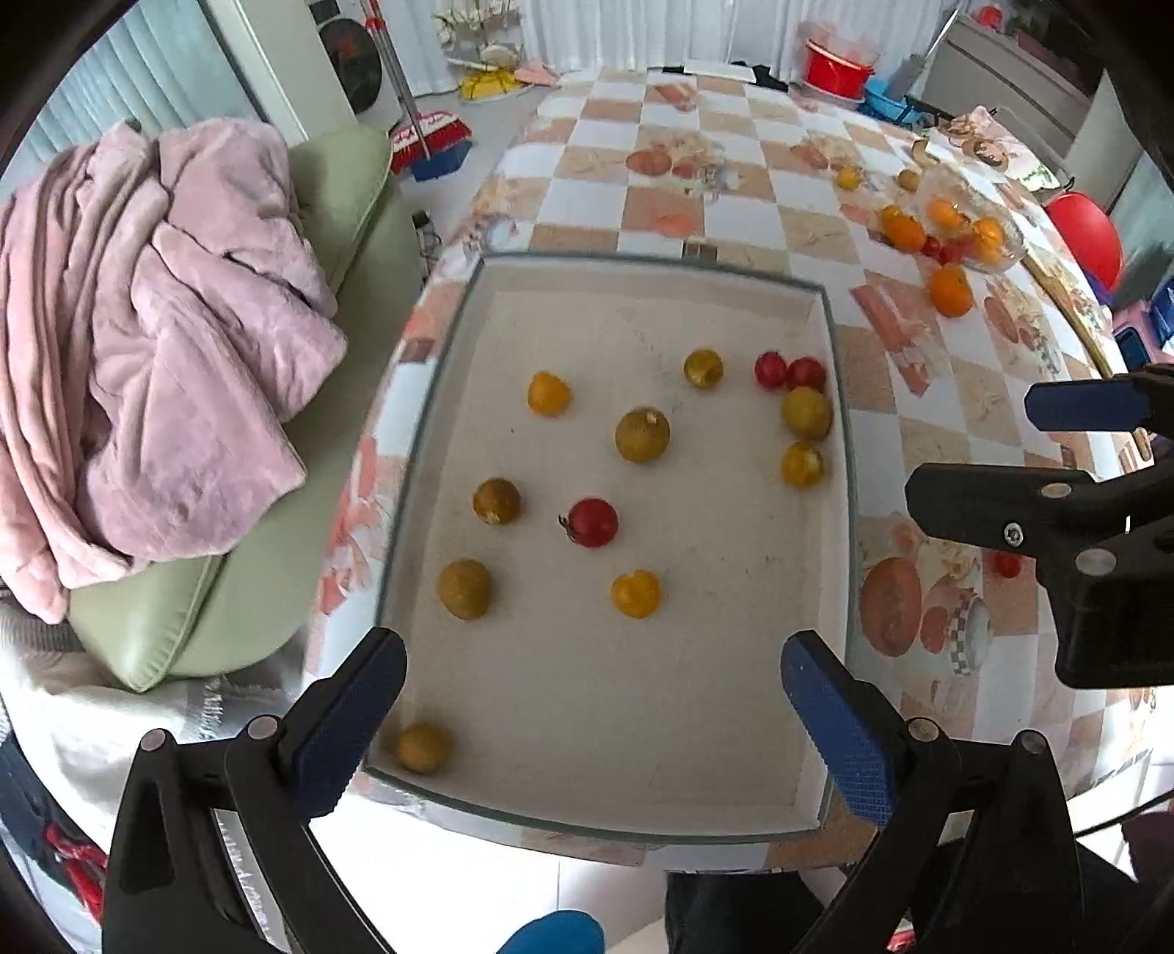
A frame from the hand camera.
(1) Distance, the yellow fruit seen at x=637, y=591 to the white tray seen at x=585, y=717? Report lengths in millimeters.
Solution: 66 mm.
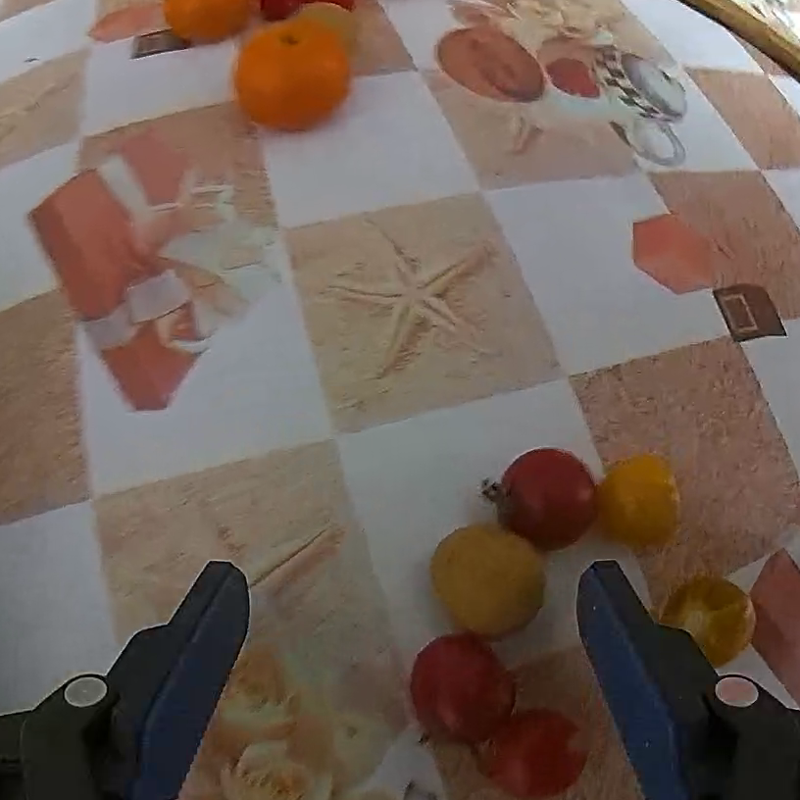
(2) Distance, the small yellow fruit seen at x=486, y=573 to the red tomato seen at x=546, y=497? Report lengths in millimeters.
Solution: 22 mm.
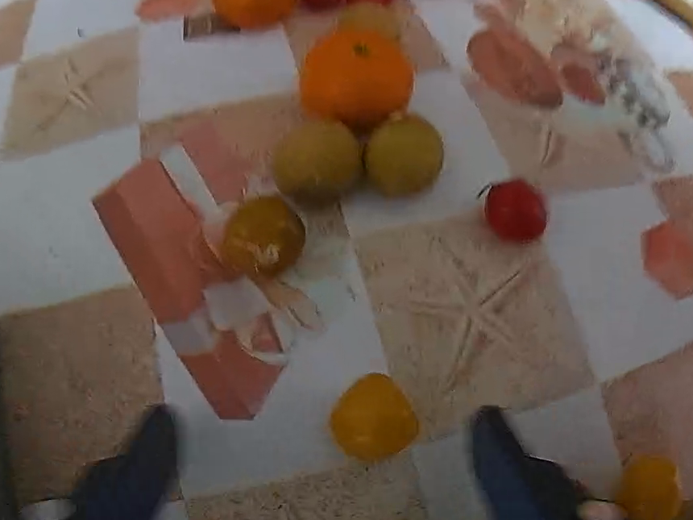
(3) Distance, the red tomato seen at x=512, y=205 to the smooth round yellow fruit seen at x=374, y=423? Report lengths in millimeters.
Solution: 79 mm.
